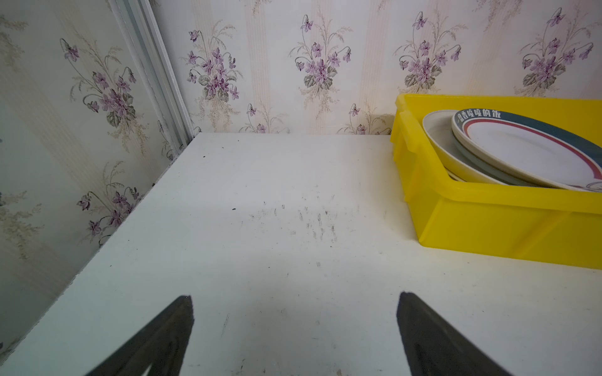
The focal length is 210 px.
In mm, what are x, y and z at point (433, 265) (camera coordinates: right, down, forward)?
(154, 85, 237)

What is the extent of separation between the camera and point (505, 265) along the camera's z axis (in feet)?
0.768

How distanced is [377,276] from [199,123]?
0.494 meters

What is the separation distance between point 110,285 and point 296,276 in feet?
0.677

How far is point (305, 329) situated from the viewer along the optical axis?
0.196 m

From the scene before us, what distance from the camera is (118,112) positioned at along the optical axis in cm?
36.1

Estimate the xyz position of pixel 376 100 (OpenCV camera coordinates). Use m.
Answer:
(0.174, -0.175, 0.464)

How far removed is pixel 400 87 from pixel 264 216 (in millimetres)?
388

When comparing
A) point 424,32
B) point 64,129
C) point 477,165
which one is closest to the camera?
point 477,165

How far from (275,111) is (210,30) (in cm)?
19.4

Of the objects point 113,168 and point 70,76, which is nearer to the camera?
point 70,76

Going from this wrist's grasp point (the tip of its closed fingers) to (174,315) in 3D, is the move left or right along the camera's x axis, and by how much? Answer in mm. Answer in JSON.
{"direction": "left", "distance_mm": 46}

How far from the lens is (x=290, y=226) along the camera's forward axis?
286 mm

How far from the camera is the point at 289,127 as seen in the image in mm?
502

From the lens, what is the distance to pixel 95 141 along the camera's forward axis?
0.324 meters

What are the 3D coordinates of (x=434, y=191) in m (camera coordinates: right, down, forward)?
(0.141, 0.006, 0.216)

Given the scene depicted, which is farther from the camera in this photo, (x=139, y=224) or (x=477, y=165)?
(x=139, y=224)

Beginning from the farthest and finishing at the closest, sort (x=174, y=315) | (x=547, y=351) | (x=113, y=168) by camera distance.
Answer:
(x=113, y=168), (x=547, y=351), (x=174, y=315)

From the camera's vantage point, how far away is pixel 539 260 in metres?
0.233

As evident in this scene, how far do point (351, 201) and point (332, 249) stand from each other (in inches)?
3.48

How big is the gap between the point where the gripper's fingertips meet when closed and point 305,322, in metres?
0.128

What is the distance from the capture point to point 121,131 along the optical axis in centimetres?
36.7

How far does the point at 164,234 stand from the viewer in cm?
28.3

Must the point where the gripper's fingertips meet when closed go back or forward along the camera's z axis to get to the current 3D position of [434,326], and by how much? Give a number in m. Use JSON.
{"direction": "back", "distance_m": 0.022}

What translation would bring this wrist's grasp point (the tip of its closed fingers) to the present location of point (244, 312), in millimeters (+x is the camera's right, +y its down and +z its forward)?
(-51, 67, 114)

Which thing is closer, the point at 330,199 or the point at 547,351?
the point at 547,351

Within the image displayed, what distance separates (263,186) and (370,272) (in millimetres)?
199
